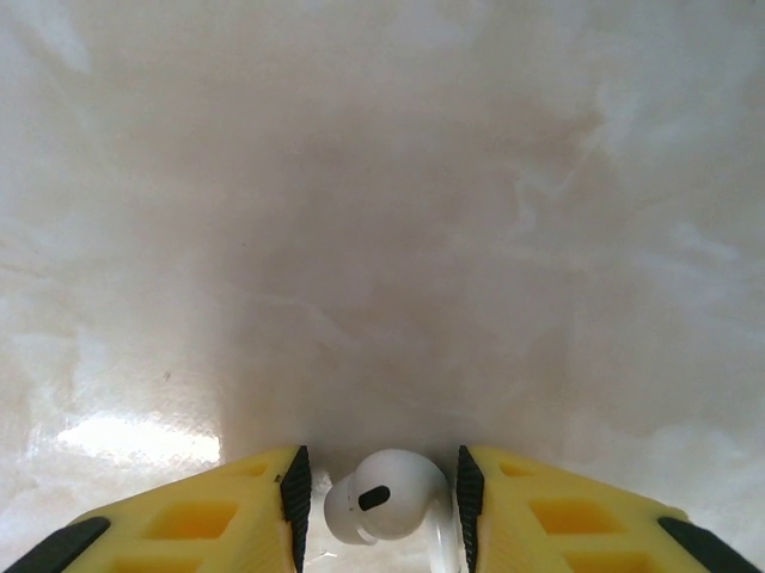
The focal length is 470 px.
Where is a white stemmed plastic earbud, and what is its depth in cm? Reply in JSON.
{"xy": [397, 490], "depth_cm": 8.5}
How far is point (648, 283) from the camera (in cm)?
8.6
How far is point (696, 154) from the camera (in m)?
0.081
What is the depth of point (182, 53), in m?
0.076
